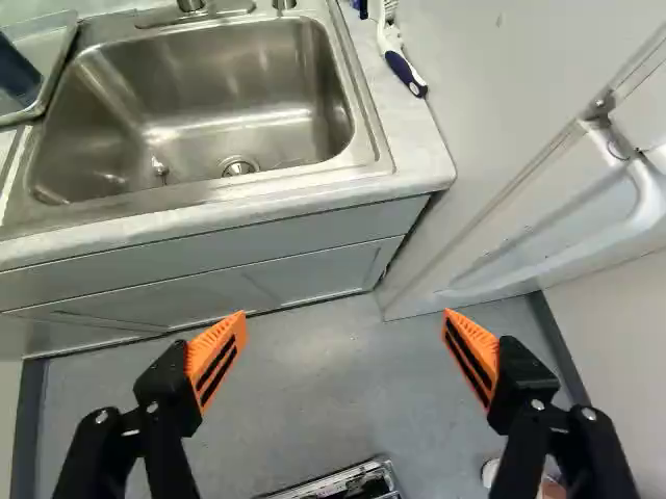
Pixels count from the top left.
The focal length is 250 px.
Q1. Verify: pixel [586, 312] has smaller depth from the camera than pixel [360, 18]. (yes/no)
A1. No

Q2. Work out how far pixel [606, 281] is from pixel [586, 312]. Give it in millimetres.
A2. 164

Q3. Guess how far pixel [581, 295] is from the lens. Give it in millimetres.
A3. 969

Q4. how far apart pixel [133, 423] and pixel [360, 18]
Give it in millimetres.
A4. 741

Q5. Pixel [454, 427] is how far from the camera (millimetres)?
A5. 1027

